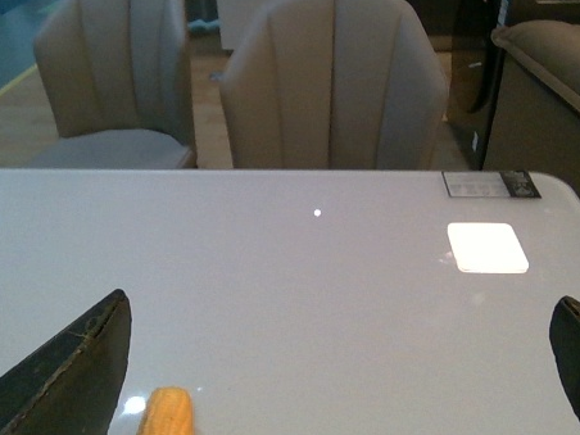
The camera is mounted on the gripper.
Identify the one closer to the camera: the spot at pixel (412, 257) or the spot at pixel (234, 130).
the spot at pixel (412, 257)

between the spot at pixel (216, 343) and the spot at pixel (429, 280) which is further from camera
the spot at pixel (429, 280)

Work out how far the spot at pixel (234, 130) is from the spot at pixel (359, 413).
~0.660 meters

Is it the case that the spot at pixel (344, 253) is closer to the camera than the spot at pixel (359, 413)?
no

